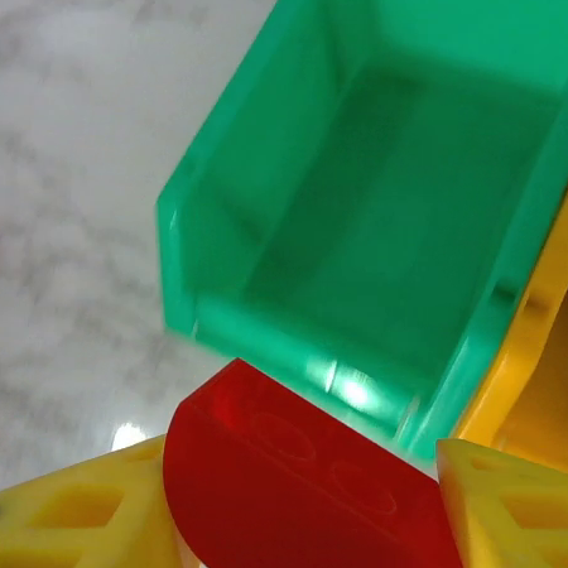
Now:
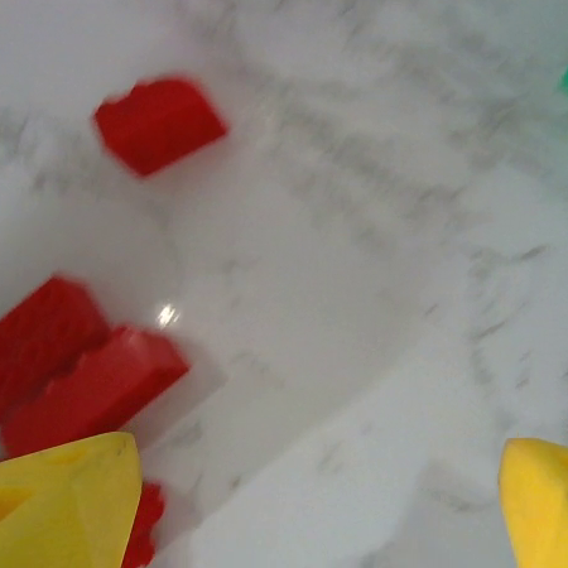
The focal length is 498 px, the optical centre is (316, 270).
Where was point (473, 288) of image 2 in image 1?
hidden
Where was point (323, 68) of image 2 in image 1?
[16, 341]
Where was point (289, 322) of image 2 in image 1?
out of view
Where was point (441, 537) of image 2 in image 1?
out of view
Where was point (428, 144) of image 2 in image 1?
[109, 389]
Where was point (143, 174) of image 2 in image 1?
out of view
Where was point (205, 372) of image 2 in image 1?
out of view
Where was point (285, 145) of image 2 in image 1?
out of view
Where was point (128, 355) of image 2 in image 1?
out of view
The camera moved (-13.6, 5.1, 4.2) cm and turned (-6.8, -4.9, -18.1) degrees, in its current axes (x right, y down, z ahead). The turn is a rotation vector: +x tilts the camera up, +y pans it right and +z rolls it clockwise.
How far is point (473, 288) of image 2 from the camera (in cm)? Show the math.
In image 1: hidden, so can't triangulate
Depth by eye ≈ 19.4 cm
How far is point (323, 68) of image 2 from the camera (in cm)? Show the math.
In image 1: (16, 341)
Lens distortion: small
With the camera's turn undone = (16, 341) rotated by (6.8, 4.9, 18.1) degrees = (73, 195)
Shift in x = 73 - 323 = -250 px
Pixels from centre = 73 - 316 = -243 px
Depth = (focal length * move right - pixels from centre * move ahead) / shift = (498 * (-13.6) - (-243) * 4.2) / (-250) = (-6772.8 - (-1020.6)) / (-250) = -5752.2 / (-250) = 23.0 cm
